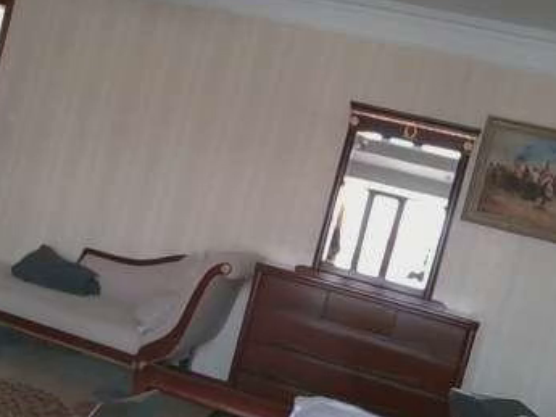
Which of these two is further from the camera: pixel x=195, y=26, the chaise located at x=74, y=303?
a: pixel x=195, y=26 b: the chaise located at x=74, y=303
a
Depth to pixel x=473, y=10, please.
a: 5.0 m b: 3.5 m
b
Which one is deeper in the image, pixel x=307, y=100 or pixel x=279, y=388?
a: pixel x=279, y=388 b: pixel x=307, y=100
b
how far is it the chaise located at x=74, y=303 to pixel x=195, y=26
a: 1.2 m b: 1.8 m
b
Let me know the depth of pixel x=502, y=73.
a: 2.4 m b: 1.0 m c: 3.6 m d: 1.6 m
c
